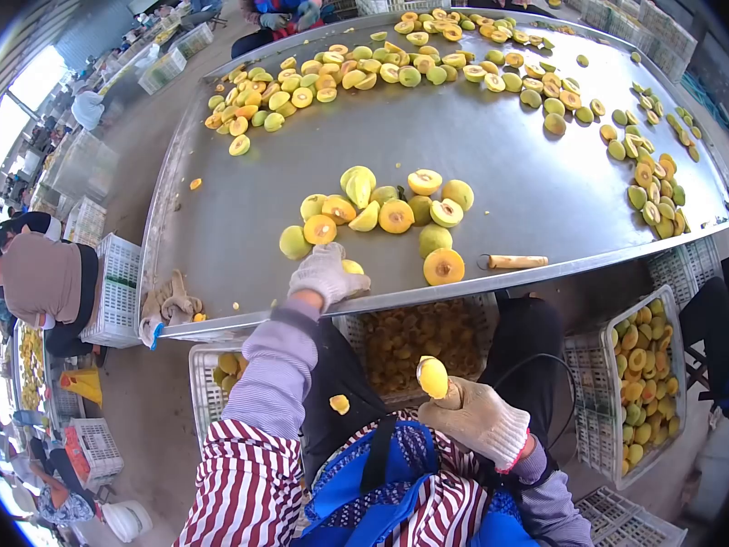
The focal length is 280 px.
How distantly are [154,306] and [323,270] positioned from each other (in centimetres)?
50.0

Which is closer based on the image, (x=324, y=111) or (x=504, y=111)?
(x=504, y=111)

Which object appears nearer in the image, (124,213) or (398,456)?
(398,456)

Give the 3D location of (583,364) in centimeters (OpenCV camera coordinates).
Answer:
(66.4, 27.3, 62.0)

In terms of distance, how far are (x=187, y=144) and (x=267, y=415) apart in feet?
3.112

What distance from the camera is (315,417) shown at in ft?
1.386

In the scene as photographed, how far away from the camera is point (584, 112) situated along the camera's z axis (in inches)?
19.14

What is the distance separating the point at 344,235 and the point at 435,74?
0.514 meters

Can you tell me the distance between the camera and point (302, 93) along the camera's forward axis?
64.7 cm

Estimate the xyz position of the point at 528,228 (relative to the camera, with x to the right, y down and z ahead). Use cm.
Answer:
(31.6, -8.8, 46.8)

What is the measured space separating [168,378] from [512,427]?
1307mm

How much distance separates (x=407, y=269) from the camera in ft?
1.708

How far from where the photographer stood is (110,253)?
3.063ft

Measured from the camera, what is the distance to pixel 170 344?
0.955 metres

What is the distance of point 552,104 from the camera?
51.3cm

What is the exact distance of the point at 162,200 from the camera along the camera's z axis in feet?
2.216

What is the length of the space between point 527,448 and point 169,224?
913 millimetres

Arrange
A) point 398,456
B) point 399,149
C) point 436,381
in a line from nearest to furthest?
point 436,381 → point 398,456 → point 399,149

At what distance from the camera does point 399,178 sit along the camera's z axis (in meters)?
0.542

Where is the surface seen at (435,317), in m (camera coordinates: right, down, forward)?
(0.209, 0.128, 0.799)

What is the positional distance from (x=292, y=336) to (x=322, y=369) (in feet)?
0.469

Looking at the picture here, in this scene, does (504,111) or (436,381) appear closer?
(436,381)

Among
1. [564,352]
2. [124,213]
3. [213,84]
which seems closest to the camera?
[564,352]
